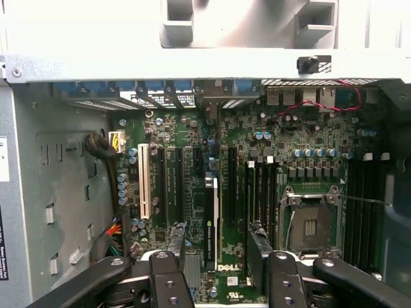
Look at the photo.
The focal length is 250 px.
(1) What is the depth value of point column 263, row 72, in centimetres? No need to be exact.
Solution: 14 cm
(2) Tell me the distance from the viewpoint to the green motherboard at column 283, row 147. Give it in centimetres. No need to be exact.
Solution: 30 cm
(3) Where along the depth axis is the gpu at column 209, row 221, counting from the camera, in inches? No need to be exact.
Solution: 9 in
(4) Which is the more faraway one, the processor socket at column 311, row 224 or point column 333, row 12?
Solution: the processor socket at column 311, row 224
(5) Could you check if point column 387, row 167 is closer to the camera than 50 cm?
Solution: yes
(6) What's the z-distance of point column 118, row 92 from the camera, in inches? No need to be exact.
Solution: 7 in
